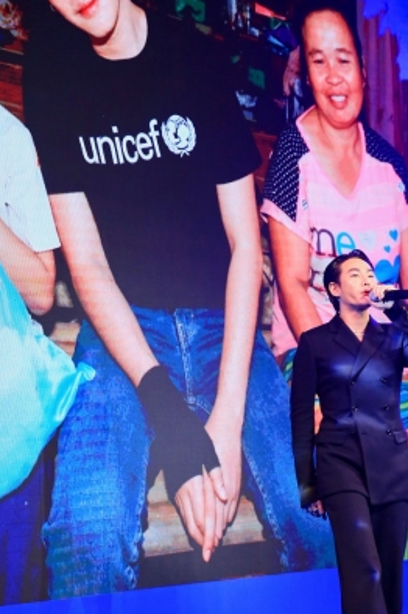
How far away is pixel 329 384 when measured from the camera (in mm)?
3858

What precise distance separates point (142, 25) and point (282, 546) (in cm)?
257

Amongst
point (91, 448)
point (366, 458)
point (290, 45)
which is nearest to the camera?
point (366, 458)

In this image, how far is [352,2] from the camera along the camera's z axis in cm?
669

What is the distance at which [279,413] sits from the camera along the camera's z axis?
583 cm

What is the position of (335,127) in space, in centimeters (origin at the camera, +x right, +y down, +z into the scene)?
(72, -99, 648)

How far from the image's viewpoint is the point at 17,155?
16.5ft

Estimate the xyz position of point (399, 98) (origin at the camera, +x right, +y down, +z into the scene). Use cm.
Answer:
(115, -122, 691)

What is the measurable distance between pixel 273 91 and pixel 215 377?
159 centimetres

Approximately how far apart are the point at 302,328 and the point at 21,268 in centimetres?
166

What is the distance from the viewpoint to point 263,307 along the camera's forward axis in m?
5.86

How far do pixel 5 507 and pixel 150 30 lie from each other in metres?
2.34

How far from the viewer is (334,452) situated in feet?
12.4

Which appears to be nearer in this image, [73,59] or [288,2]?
[73,59]

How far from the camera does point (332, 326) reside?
3.94 metres

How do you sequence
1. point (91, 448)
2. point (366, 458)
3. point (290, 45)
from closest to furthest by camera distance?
point (366, 458) → point (91, 448) → point (290, 45)

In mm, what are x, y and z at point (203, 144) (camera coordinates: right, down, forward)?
(-3, -783, 5710)

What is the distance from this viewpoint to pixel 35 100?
16.8 feet

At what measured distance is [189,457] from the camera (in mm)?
5389

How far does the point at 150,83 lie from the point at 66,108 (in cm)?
51

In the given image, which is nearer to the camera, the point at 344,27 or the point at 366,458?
the point at 366,458

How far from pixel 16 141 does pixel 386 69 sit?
269 centimetres
